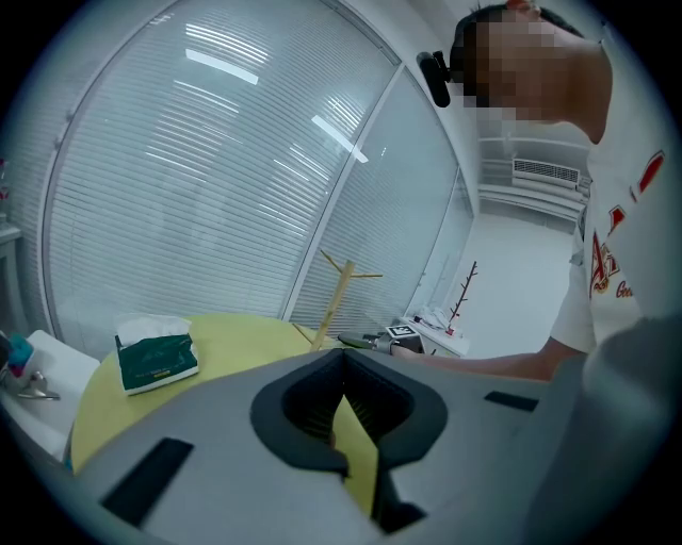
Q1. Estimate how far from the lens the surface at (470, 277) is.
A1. 1827 millimeters

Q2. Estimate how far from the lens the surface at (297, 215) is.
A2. 602 millimeters

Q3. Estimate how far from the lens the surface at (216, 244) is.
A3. 458 millimeters

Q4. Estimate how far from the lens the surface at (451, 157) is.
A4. 1111 millimeters

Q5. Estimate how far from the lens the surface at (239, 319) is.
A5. 497 millimeters

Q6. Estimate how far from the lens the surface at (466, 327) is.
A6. 1766 millimeters

